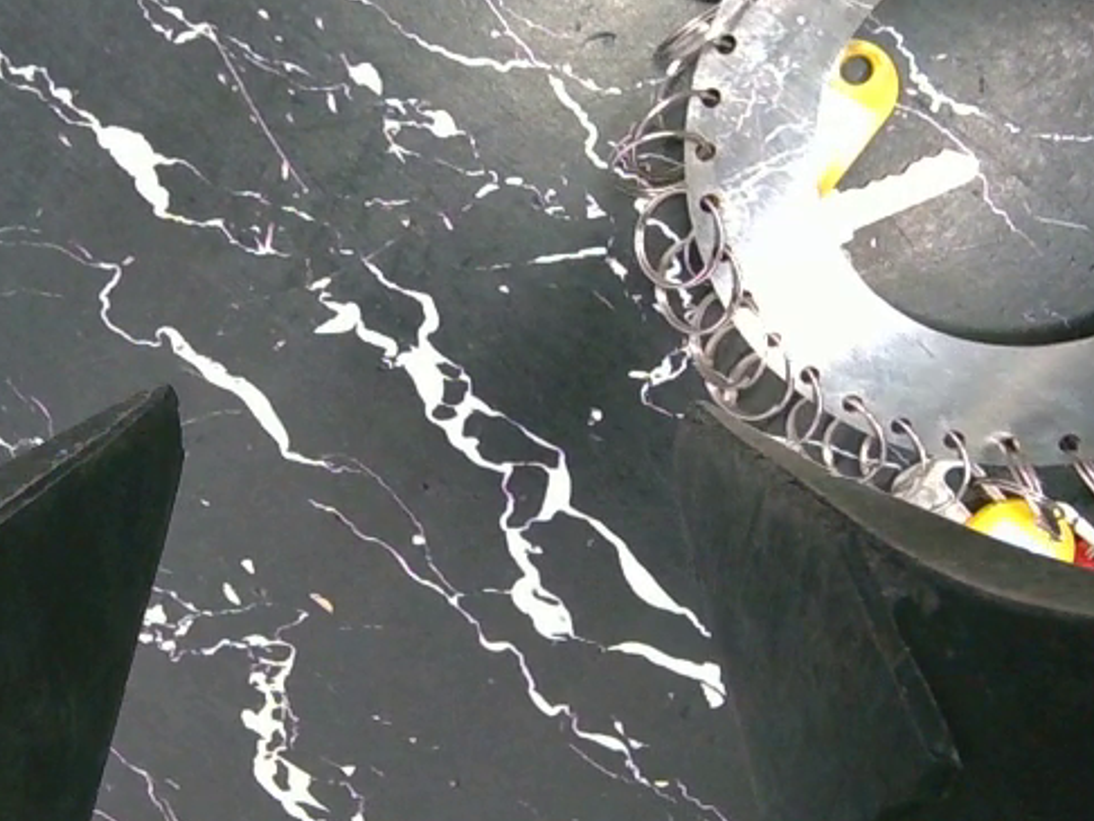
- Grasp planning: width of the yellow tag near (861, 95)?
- 0.013 m.
